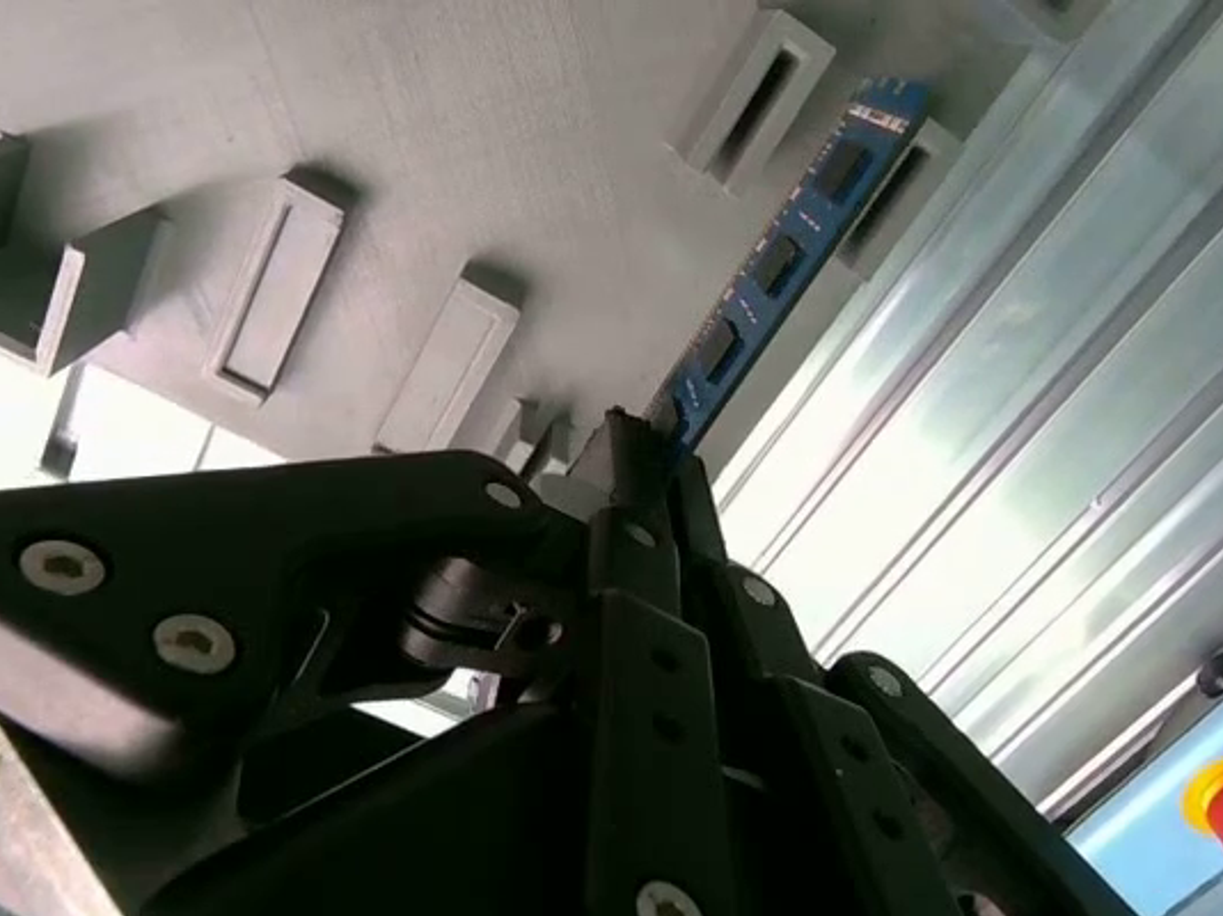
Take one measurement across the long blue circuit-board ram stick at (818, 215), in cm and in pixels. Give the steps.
Physical size: about 6.6 cm
Edge pixels: (669, 440), (909, 80)
Size in the image = sqrt((909 - 669)^2 + (440 - 80)^2) = 433 px
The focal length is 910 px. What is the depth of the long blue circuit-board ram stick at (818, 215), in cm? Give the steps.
Distance = focal length * physical size / size in the image = 910 * 6.6 / 433 = 13.9 cm
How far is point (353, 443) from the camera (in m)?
0.252
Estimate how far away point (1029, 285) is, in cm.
23.7
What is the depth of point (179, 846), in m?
0.069
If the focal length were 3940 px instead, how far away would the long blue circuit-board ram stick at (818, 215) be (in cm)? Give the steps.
Distance = focal length * physical size / size in the image = 3940 * 6.6 / 433 = 60.1 cm
